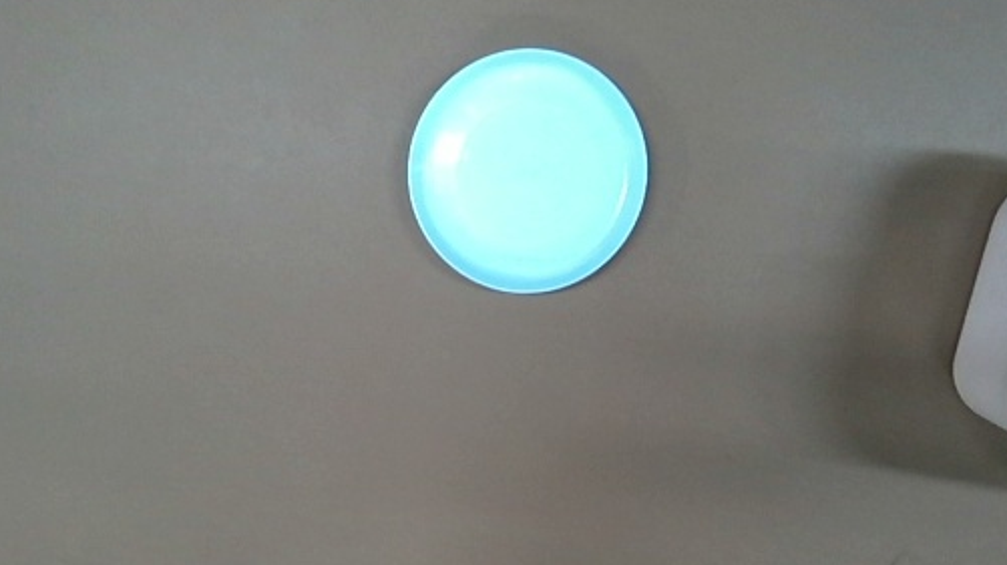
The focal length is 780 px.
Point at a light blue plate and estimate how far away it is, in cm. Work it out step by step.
Position in the image: (529, 155)
Edge pixels: (527, 49), (527, 292)
Size in the image = 292 - 49 = 243 px
True size ≈ 18.5 cm
Distance = focal length * true size / size in the image = 780 * 18.5 / 243 = 59.4 cm
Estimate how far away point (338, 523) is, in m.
0.689
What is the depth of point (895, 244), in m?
0.612
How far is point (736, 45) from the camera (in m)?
0.592
